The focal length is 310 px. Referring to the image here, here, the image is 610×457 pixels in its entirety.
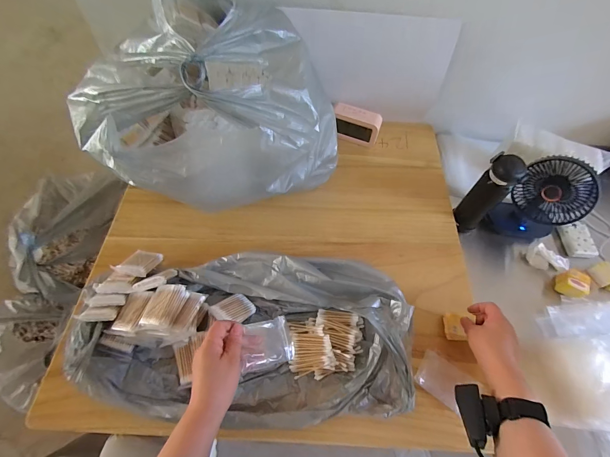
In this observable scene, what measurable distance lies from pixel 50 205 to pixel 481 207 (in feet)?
3.790

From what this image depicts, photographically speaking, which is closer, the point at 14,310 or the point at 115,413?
the point at 115,413

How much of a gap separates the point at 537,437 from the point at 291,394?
1.119 ft

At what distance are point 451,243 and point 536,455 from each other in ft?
1.359

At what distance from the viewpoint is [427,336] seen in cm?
58.4

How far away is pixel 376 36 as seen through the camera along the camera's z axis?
0.676m

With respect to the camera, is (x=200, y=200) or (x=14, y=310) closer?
(x=200, y=200)

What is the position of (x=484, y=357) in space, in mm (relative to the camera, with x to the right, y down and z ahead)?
(274, 197, 476)

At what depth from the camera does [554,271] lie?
2.393 ft

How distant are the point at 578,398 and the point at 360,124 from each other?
66.3 cm

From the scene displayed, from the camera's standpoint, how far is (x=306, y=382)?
0.540m

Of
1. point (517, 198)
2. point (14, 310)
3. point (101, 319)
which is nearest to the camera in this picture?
point (101, 319)

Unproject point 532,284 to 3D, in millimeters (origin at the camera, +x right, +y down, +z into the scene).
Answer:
(571, 140, 780)

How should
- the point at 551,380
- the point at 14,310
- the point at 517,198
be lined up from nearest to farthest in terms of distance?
the point at 551,380 → the point at 517,198 → the point at 14,310

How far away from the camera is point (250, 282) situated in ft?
1.949

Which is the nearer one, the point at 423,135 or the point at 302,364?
the point at 302,364

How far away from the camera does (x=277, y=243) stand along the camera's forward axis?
2.310 ft

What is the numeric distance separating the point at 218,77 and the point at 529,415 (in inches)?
28.99

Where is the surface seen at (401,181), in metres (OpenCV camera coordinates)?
(0.240, -0.117, 0.779)

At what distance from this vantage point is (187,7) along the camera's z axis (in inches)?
24.21

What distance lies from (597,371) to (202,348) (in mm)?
539

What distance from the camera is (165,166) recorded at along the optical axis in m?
0.465

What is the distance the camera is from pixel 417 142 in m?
0.848
